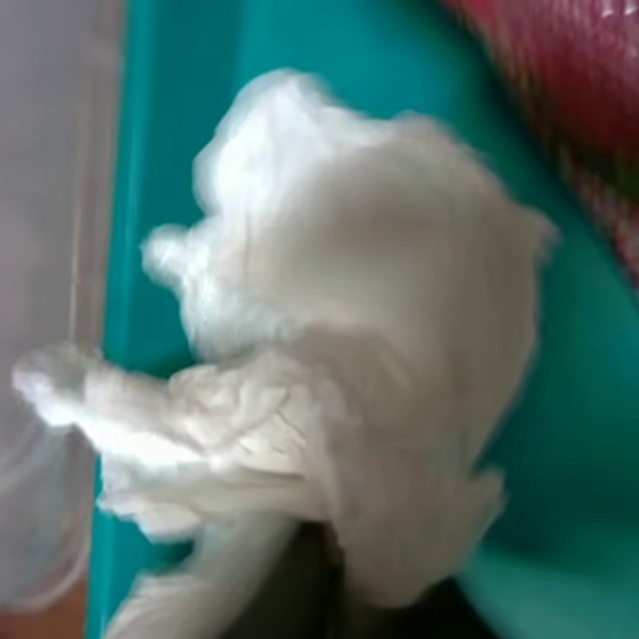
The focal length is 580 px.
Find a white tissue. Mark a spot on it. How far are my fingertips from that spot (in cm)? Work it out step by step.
Where the fingertips would meet: pixel (357, 525), depth ≈ 9.5 cm
White tissue: pixel (348, 274), depth ≈ 8.7 cm
Ahead = object depth − fingertip depth = 8.7 − 9.5 = -0.8 cm
Right of the fingertips ≈ -0.1 cm
Down from the fingertips ≈ -4.1 cm
Distance = √(ahead² + right² + down²) = √((-0.8)² + (-0.1)² + (-4.1)²) = 4.2 cm
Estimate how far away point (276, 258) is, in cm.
9.0
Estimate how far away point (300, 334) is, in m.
0.09
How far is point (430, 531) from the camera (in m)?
0.07
